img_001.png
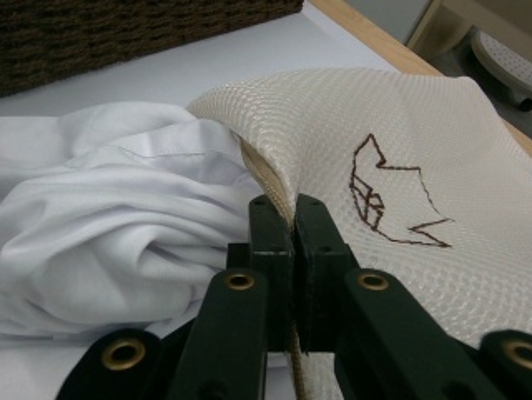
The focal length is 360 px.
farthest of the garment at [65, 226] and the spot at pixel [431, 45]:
the spot at pixel [431, 45]
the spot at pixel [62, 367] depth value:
5.0 inches
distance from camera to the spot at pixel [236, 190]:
5.3 inches
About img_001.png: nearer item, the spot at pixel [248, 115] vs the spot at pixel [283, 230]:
the spot at pixel [283, 230]
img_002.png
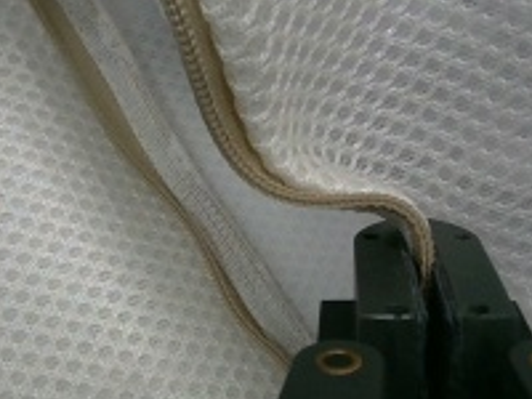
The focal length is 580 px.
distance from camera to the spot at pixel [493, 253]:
4.0 inches
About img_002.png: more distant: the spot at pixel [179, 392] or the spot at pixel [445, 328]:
the spot at pixel [179, 392]
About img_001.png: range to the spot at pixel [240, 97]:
6.2 inches
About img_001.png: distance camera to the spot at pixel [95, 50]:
10.3 inches
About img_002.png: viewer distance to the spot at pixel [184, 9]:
3.8 inches
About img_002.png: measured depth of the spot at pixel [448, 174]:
3.9 inches
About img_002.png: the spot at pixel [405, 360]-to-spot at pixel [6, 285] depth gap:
2.3 inches
